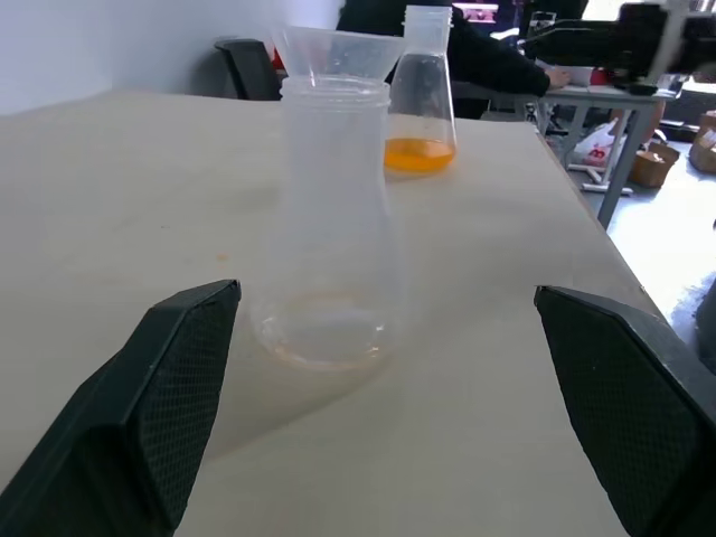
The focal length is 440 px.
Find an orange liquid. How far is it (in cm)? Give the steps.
Location: (416, 156)
Opposite edges: (420, 139), (420, 172)
Span in pixels = 172 - 139 = 33 px
Physical span ≈ 3.4 cm
Depth = focal length × physical span / span in pixels = 440 × 3.4 / 33 = 45.3 cm
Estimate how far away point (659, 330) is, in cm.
7.1
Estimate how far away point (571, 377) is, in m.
0.086
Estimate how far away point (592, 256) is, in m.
0.331
